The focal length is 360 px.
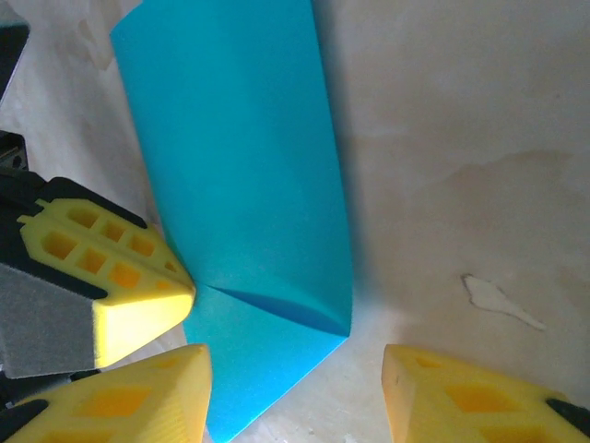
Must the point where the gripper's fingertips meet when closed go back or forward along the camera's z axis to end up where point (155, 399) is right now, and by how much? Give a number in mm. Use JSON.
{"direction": "back", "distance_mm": 28}

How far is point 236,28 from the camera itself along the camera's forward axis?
0.093 metres

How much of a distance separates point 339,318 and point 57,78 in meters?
0.189

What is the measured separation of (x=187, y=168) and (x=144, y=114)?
0.030 meters

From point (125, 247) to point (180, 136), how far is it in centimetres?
4.9

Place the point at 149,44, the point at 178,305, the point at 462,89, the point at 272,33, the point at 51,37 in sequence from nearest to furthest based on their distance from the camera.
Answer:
the point at 462,89
the point at 272,33
the point at 149,44
the point at 178,305
the point at 51,37

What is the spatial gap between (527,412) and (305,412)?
0.090 metres

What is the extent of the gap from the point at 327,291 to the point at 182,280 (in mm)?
69

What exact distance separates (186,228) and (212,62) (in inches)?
2.48

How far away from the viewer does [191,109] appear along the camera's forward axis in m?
0.116

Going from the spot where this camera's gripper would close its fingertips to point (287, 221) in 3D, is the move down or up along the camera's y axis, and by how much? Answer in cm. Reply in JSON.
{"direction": "up", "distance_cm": 3.6}

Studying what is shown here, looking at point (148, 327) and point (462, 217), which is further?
point (148, 327)

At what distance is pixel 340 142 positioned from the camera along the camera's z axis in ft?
0.280

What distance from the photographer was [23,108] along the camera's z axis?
243 millimetres

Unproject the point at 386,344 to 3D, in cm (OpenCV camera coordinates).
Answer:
(2.3, 2.9, 8.9)

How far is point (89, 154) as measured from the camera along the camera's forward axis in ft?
0.625

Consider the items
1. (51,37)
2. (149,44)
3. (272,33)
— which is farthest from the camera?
(51,37)

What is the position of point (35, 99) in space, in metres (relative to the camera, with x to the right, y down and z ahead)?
(-0.159, -0.077, 0.220)

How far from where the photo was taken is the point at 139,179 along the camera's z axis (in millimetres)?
161

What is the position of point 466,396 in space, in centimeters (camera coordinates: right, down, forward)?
(3.4, 3.4, 7.2)

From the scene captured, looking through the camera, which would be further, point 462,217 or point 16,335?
point 16,335

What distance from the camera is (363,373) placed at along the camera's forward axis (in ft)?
0.348

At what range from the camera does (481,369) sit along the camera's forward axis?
76 mm

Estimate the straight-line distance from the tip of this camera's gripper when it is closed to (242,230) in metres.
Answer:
0.045

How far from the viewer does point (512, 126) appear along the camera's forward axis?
6.1 cm

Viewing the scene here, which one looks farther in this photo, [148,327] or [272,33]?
[148,327]

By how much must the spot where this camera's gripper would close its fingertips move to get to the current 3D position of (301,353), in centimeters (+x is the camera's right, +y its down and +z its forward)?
(0.2, 0.6, 2.4)
